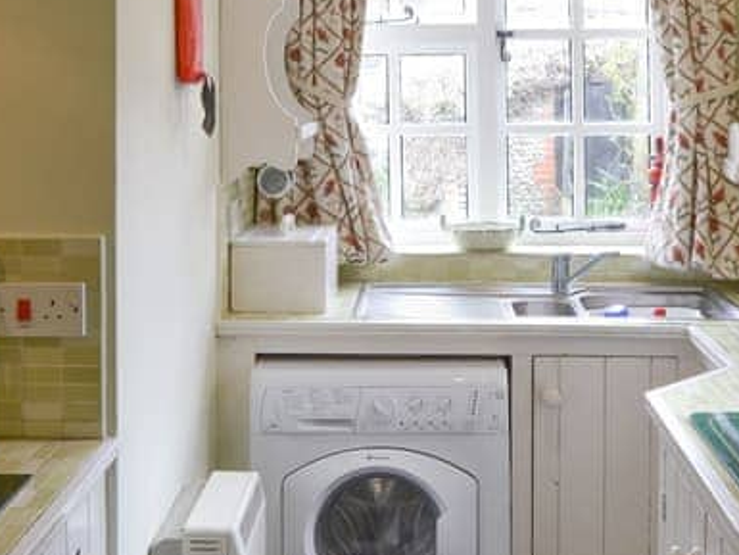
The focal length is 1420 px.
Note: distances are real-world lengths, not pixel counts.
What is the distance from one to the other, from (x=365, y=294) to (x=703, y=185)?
100 cm

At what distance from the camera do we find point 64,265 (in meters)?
2.35

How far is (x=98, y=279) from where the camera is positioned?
236 centimetres

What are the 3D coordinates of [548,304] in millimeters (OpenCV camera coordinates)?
(505, 76, 4003)

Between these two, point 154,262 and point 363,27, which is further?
point 363,27

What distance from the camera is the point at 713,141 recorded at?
402 centimetres

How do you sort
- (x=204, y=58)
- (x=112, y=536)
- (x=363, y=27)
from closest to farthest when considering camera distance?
(x=112, y=536), (x=204, y=58), (x=363, y=27)

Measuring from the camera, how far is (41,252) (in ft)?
7.73

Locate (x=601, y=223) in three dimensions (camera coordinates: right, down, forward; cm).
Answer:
(68, -16, 414)

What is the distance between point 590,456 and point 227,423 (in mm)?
913

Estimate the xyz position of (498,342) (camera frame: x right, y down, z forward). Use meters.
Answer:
(0.32, 0.16, 3.49)

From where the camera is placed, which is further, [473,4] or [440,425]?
[473,4]

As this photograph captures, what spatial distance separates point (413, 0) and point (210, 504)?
6.70ft

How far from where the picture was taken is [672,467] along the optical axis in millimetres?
2552

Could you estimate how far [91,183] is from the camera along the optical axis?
2360 mm

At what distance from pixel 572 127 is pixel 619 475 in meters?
1.28

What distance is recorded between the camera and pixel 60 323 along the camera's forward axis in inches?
92.9

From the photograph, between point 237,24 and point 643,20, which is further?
point 643,20

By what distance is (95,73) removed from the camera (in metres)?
2.35

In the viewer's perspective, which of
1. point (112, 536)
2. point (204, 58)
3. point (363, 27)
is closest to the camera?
point (112, 536)

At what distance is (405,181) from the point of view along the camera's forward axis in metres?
4.41

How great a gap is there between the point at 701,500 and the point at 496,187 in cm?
228

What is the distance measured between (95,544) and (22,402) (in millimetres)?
287
